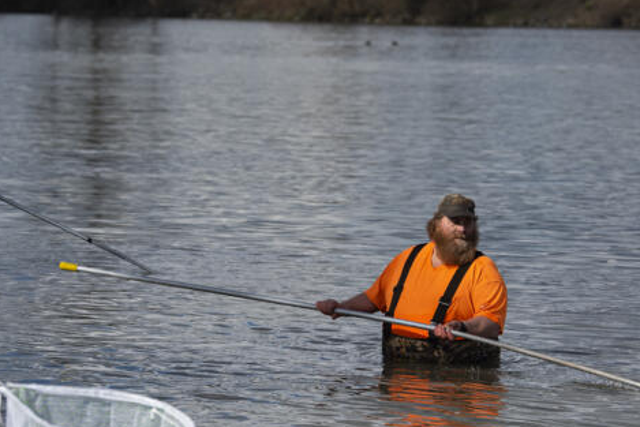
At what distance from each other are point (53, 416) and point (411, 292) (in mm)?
3150

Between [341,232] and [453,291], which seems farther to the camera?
[341,232]

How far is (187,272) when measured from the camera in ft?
36.9

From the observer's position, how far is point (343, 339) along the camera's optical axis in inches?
363

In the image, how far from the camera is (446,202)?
7.56 meters

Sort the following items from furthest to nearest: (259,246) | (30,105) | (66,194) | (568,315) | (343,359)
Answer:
(30,105) → (66,194) → (259,246) → (568,315) → (343,359)

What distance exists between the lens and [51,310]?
377 inches

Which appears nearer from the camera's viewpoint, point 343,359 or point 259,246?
point 343,359

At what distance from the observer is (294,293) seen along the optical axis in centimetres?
1050

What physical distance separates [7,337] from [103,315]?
94 centimetres

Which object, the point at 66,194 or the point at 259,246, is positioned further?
the point at 66,194

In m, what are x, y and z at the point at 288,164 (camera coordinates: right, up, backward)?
(-0.40, 0.62, -18.53)

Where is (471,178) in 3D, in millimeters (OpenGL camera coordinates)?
(1857, 434, -18011)

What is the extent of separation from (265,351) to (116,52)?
4092cm

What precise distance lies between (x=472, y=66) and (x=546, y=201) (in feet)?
105

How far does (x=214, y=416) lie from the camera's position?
706cm

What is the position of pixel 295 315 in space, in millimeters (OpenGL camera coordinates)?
(-166, -691, -9860)

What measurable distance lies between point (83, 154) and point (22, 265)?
801cm

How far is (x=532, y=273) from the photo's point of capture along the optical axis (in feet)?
38.4

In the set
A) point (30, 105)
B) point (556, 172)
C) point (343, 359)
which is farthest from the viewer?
point (30, 105)

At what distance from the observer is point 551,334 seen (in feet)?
31.2

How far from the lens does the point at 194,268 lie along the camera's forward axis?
11423 millimetres

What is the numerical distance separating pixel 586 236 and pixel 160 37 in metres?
53.2
